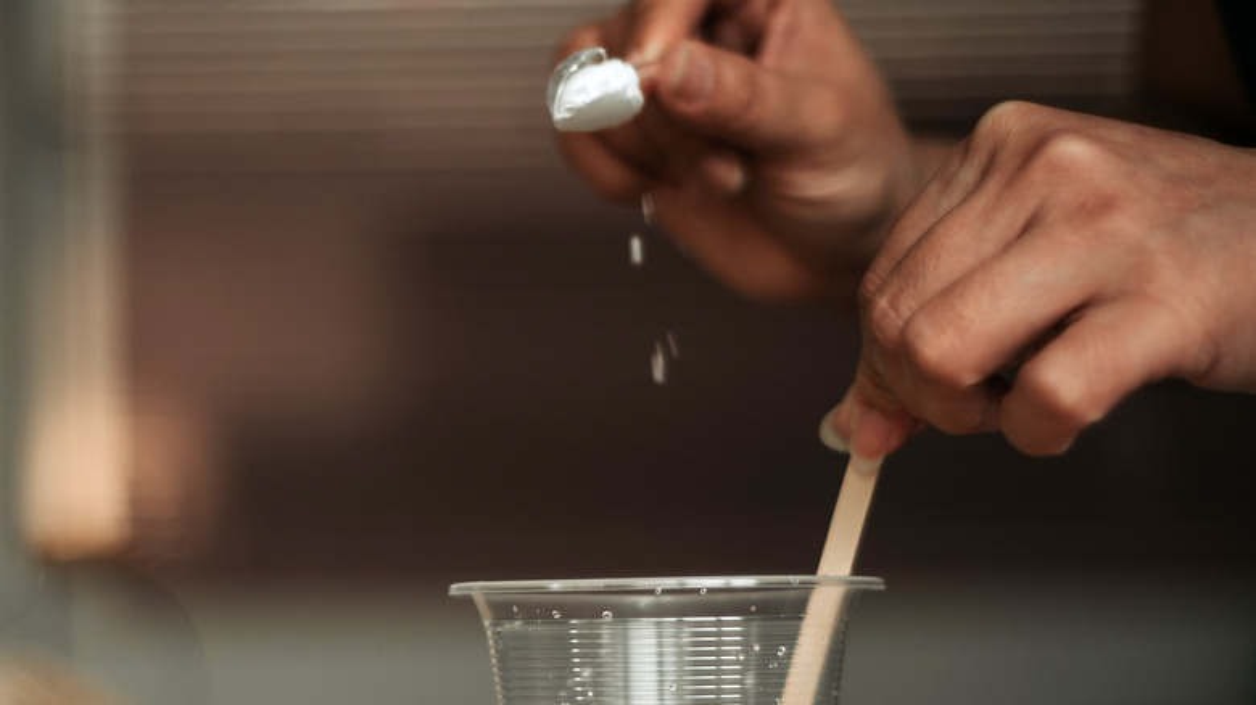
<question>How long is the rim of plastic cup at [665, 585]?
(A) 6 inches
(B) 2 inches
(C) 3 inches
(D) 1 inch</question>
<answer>C</answer>
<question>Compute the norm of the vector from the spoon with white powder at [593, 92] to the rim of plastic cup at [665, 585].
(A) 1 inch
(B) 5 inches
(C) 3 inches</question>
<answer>B</answer>
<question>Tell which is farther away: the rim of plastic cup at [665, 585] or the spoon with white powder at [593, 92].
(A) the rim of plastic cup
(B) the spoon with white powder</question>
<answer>B</answer>
